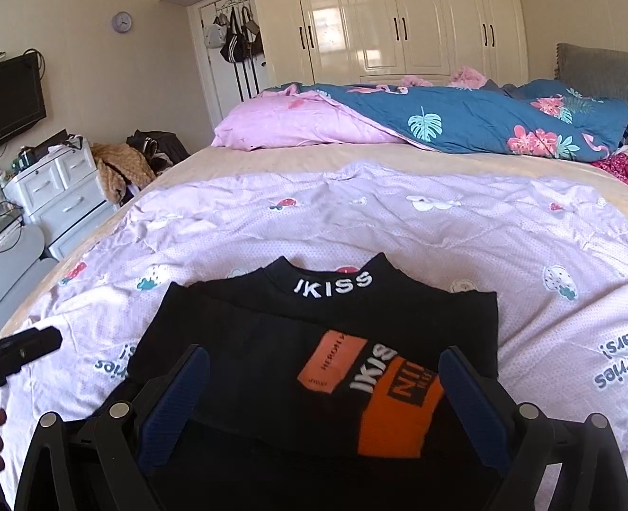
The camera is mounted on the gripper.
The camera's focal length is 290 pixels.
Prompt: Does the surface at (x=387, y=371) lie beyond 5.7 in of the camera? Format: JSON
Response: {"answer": true}

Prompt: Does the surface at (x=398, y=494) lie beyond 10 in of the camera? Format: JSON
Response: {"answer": false}

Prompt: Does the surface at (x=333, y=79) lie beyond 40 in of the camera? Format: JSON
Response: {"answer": true}

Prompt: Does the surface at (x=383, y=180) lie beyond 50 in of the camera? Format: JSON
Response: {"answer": false}

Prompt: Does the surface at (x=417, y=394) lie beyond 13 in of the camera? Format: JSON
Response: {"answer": false}

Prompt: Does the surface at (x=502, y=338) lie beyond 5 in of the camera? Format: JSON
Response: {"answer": true}

